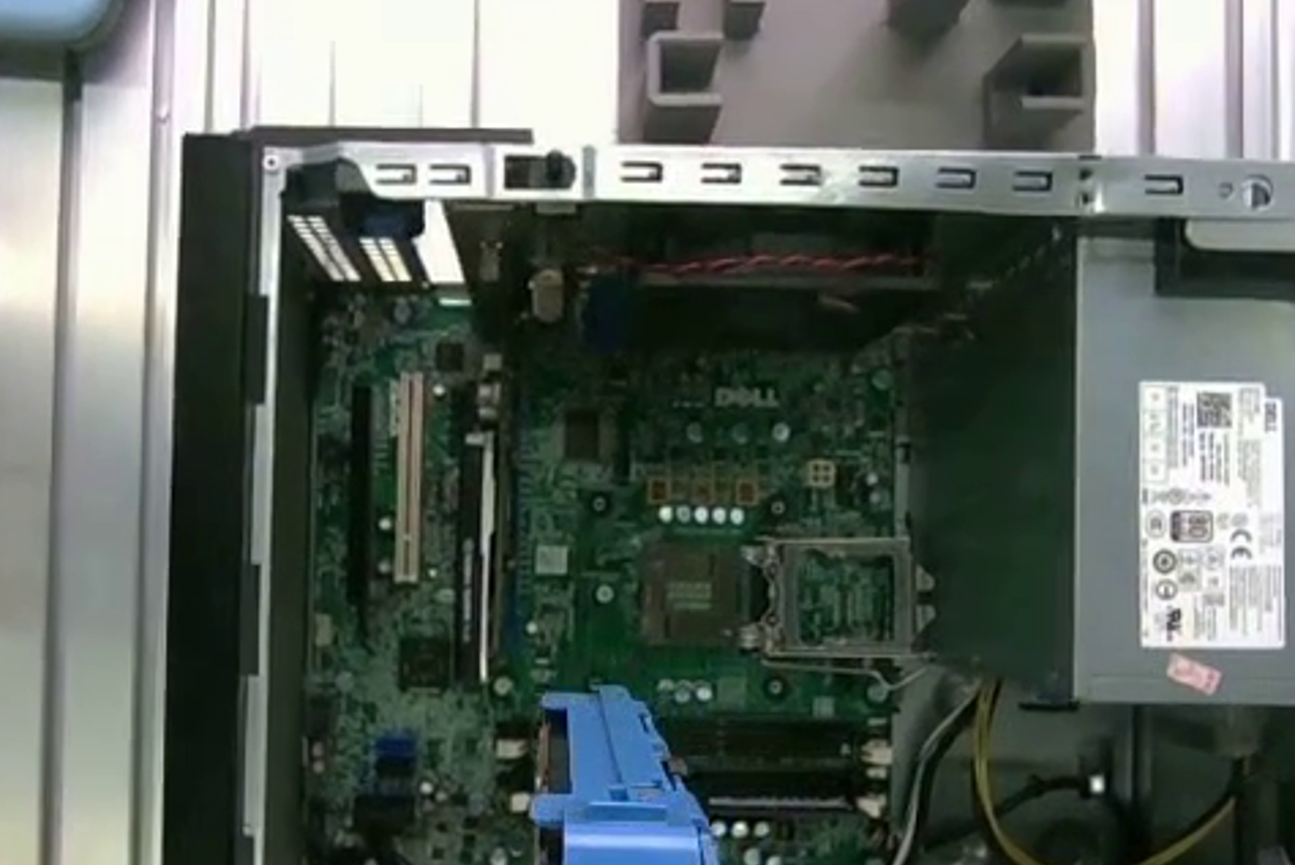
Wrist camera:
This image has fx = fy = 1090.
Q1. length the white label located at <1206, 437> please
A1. roughly 0.077 m

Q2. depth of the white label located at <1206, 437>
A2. roughly 0.314 m

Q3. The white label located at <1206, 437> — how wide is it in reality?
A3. roughly 0.042 m

